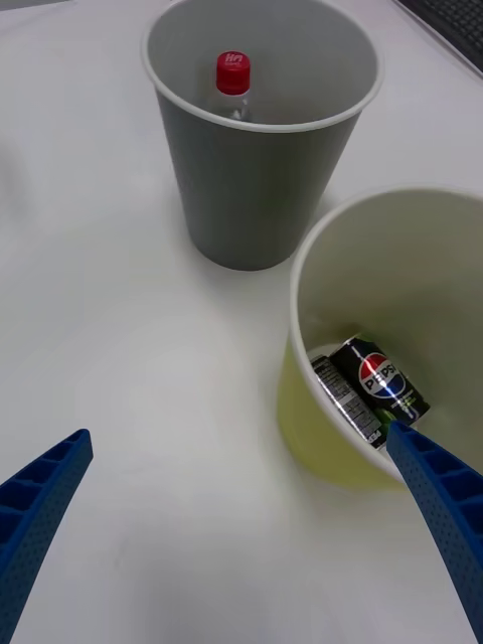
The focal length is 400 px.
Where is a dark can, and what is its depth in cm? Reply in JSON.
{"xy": [364, 365], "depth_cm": 40.4}
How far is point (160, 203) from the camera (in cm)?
54.2
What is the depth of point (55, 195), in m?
0.532
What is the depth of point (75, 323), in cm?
45.3
